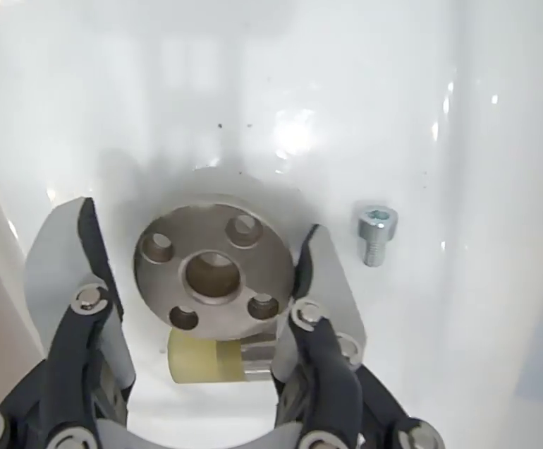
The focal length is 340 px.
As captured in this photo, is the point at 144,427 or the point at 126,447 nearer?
the point at 126,447

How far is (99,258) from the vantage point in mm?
98

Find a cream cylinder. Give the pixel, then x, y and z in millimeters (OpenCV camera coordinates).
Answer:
(204, 361), at (-27, 57, 136)

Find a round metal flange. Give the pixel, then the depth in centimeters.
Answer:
[211,275], 12.2 centimeters

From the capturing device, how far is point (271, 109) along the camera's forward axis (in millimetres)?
111

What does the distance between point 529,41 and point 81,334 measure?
143mm

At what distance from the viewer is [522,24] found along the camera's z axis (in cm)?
10.3

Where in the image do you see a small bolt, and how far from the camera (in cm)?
(375, 230), 12.5 cm

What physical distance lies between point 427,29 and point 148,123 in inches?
3.43

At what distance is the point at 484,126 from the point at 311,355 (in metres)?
0.087

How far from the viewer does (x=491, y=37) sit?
0.343ft

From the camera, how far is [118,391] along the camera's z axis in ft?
0.275

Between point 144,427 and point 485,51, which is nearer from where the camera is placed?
point 485,51

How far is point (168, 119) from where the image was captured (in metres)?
0.110

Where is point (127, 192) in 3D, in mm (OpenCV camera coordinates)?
(-53, -12, 120)

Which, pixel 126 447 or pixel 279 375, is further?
pixel 279 375

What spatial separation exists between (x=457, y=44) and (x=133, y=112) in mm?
99

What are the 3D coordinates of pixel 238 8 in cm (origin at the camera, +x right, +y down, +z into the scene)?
(-0.9, -6.3, 9.9)

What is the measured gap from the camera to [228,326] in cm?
12.4

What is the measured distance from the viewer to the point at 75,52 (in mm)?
100
